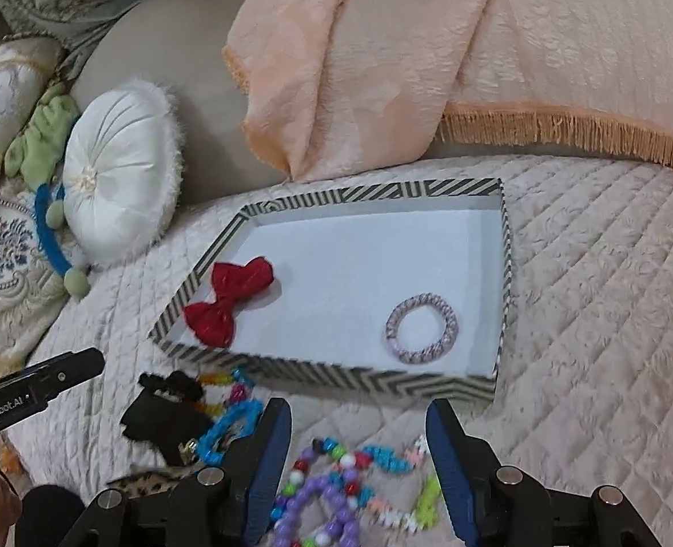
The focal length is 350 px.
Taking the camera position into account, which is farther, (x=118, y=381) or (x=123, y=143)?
(x=123, y=143)

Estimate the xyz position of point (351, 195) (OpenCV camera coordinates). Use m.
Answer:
(0.017, -0.090, 0.401)

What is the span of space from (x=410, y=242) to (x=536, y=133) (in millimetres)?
241

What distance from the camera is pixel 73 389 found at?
0.379 m

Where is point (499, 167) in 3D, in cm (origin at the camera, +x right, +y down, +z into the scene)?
(20.5, -14.1, 40.6)

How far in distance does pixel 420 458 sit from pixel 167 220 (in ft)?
1.916

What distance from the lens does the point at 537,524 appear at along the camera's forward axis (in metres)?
0.050

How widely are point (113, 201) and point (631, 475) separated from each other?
0.771m

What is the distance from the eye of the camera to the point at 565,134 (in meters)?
0.364

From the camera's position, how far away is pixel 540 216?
0.312 metres

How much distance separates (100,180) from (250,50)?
1.200ft

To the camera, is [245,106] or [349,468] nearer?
[349,468]

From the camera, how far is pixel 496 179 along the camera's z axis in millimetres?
320

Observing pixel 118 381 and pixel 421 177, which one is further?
pixel 421 177

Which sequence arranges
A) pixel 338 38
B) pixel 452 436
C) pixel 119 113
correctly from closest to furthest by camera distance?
1. pixel 452 436
2. pixel 338 38
3. pixel 119 113

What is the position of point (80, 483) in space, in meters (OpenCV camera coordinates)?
(-0.294, 0.219, 0.264)

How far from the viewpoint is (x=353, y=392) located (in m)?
0.242

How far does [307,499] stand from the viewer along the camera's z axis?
0.602 ft

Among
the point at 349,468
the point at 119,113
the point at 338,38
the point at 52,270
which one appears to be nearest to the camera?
the point at 349,468

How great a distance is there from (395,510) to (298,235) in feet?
1.068

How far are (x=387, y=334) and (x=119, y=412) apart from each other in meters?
0.299

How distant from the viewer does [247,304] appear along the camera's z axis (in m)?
0.361

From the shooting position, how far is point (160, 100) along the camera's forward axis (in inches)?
21.72
